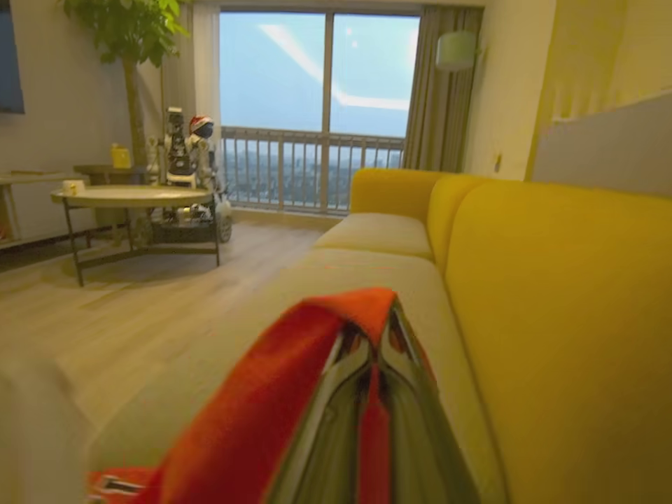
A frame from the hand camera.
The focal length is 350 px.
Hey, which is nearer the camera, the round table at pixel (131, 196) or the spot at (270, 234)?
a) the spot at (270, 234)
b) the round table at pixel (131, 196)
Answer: b
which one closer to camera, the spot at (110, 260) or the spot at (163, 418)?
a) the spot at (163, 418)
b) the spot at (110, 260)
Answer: a
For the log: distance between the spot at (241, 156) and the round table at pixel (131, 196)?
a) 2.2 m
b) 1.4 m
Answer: a
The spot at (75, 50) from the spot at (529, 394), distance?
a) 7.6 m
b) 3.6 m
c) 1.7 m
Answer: b
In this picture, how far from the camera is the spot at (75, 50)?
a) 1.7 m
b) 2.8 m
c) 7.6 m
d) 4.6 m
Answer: b
